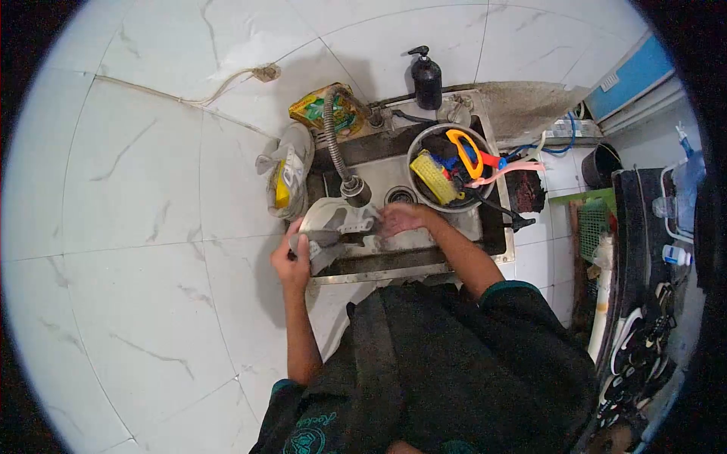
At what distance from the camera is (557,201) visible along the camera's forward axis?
0.973 m

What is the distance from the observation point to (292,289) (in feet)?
1.346

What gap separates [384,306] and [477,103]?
1.769 ft

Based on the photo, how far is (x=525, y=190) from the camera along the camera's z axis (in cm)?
103.8

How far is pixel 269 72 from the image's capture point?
0.339 m

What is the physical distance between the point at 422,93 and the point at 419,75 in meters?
0.055

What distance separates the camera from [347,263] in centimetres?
83.5

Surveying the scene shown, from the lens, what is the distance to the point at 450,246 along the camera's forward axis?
45.4 cm

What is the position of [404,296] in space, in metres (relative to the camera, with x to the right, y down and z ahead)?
(0.078, 0.103, 0.373)

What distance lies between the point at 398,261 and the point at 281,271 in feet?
1.613

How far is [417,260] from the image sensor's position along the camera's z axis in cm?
81.8

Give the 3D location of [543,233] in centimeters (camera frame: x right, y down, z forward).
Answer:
(110.2, -1.2, 105.5)

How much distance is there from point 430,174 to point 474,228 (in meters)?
0.337

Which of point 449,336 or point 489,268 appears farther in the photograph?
point 489,268

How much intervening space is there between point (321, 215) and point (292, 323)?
0.220 meters

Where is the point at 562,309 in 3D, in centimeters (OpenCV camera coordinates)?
(124.9, 45.2, 94.8)

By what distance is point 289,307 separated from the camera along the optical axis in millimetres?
415

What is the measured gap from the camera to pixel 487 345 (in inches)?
10.70

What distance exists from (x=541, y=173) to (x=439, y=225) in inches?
42.74
